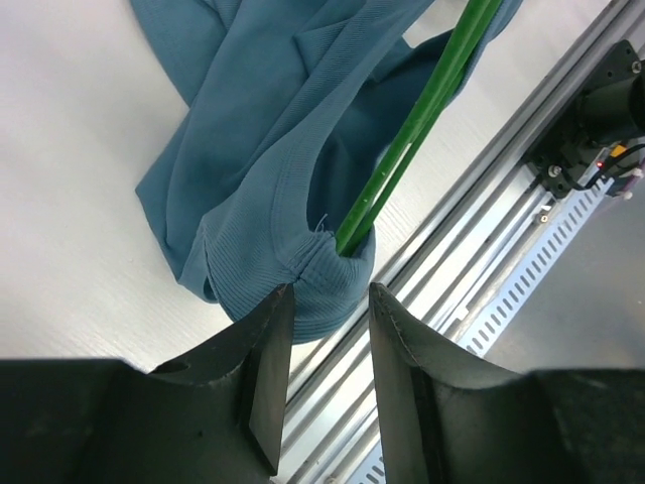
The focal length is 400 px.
When point 324,308 and point 464,228 are compared by camera distance, the farther is point 464,228.
In this image, the depth of point 582,259 is roughly 46.0 cm.
When point 520,285 and point 148,196 are compared by camera distance, the farther is point 520,285.
Looking at point 123,311 and point 506,291, the one further back is point 506,291.
